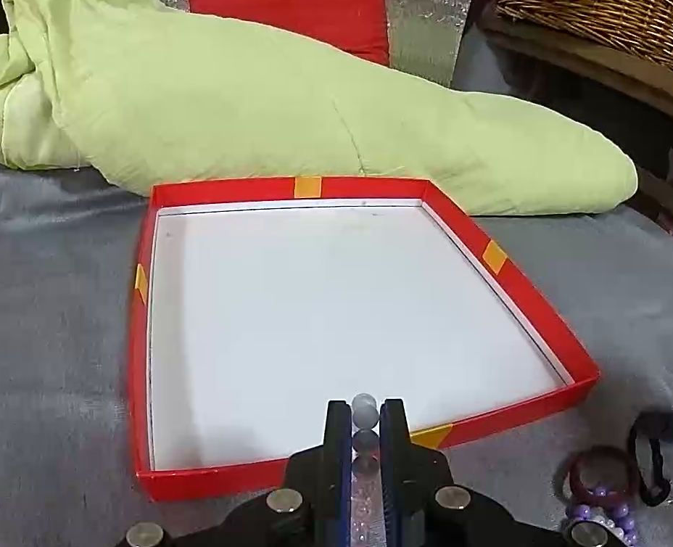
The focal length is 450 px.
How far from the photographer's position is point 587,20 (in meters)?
0.601

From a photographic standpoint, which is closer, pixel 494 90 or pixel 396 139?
pixel 396 139

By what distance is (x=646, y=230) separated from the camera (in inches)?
20.99

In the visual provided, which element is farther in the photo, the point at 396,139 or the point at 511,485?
the point at 396,139

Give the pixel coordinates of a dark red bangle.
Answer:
(598, 472)

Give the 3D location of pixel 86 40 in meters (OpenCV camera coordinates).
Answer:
(-0.228, -0.214, 0.318)

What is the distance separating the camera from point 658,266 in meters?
0.456

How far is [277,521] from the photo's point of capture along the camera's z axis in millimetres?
69

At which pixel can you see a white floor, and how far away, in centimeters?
(334, 308), 30.1 centimeters

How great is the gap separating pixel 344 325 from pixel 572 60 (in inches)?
29.83

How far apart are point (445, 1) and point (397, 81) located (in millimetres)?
651

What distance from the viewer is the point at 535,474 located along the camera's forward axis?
21.1 cm

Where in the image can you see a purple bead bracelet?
(605, 516)

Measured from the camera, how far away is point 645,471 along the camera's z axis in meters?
0.211

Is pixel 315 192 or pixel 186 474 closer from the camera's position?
pixel 186 474

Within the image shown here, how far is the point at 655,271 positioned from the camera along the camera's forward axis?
441mm

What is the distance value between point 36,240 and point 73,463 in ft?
0.803

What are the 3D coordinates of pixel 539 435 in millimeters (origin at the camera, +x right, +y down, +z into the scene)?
(121, 96, 234)

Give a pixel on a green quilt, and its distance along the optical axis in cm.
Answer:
(250, 106), 36.3 cm

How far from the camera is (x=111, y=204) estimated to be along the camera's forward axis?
0.399 metres

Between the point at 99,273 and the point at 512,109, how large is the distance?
20.03 inches

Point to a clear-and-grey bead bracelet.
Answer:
[364, 414]
